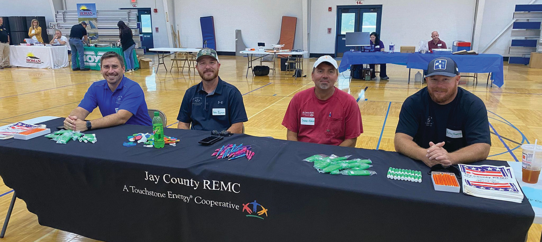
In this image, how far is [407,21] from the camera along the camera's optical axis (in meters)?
14.8

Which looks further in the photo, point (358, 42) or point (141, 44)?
point (141, 44)

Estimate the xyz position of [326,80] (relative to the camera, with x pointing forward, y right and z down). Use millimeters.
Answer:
(2488, 389, -284)

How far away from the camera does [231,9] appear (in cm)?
1722

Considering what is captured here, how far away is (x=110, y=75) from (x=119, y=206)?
1240 mm

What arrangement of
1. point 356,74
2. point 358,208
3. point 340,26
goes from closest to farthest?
point 358,208 < point 356,74 < point 340,26

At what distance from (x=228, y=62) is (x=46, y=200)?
12.8m

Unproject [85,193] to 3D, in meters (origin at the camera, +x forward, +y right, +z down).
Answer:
(2.04, -1.06, 0.42)

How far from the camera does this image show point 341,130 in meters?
2.59

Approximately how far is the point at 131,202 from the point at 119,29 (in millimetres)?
11091

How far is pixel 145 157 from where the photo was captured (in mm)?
1907

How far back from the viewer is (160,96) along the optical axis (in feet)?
23.8

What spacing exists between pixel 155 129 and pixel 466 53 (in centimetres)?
830

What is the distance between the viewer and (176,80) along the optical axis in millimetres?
9609

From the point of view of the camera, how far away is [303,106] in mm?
2631

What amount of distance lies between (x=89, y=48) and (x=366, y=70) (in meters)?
9.05

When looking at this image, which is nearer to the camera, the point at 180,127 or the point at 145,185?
the point at 145,185

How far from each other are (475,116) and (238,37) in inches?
635

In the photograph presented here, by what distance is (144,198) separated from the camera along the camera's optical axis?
1.92 m

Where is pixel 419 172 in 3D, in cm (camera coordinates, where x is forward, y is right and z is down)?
(166, 69, 24)

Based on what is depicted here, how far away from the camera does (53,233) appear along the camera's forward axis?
247 centimetres

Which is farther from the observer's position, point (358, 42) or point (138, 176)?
point (358, 42)

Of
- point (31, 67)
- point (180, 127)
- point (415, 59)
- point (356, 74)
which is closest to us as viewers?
point (180, 127)
